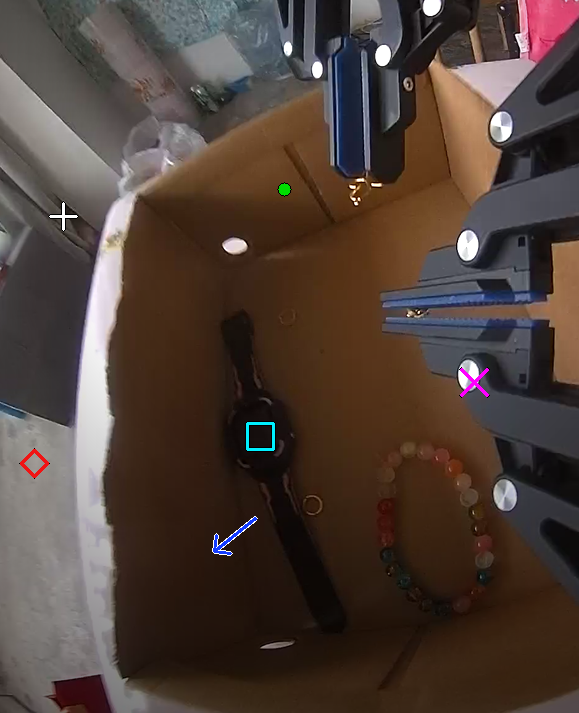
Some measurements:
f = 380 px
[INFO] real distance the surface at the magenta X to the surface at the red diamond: 165.7 cm
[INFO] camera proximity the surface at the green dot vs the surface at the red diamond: the surface at the green dot
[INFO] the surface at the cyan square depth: 25.0 cm
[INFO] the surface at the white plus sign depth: 132.0 cm
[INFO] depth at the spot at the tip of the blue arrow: 20.7 cm
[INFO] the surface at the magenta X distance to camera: 7.4 cm
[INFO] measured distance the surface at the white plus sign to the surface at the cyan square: 155.4 cm
